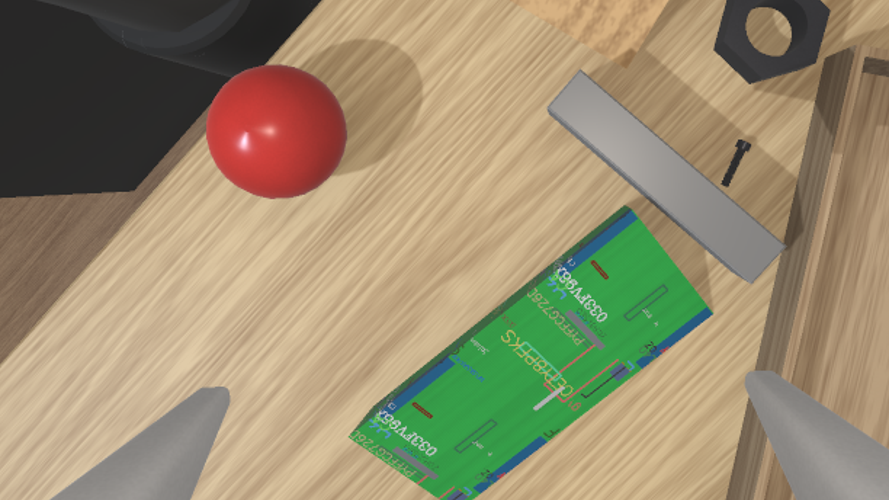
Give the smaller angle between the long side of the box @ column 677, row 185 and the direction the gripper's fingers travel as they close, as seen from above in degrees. 42
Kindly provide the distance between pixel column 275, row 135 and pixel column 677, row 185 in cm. 16.0
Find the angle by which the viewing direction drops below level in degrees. 78
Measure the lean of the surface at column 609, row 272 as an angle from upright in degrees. 59
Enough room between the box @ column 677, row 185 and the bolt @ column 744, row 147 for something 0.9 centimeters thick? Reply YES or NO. NO
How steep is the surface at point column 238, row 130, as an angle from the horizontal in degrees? 8
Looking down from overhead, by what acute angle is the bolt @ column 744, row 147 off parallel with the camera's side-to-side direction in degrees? 66
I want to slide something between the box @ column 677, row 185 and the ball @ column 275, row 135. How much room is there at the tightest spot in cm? 8.7
